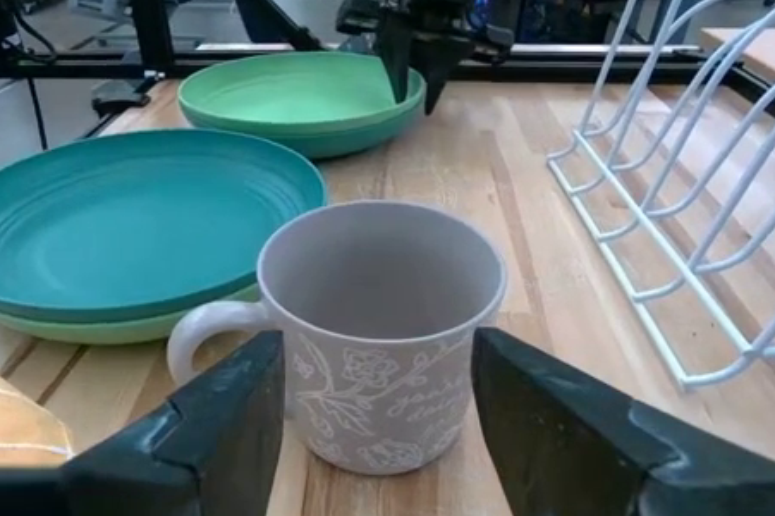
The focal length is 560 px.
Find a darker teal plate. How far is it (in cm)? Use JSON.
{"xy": [114, 231], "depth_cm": 42.8}
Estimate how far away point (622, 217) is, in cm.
44.4
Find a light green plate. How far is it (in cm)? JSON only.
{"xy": [148, 329], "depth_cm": 30.4}
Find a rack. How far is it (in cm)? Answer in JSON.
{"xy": [619, 159], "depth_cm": 53.2}
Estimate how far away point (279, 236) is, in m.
0.256
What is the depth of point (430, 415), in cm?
23.3
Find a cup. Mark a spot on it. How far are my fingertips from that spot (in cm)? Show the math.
Where the fingertips would meet: pixel (379, 362), depth: about 10.9 cm
Cup: pixel (382, 276), depth: about 29.8 cm
Ahead = object depth - fingertip depth = 29.8 - 10.9 = 18.9 cm
Right of the fingertips: about 2.0 cm
Down from the fingertips: about -1.4 cm
Distance = sqrt(ahead^2 + right^2 + down^2) = sqrt(18.9^2 + 2.0^2 + (-1.4)^2) = 19.1 cm
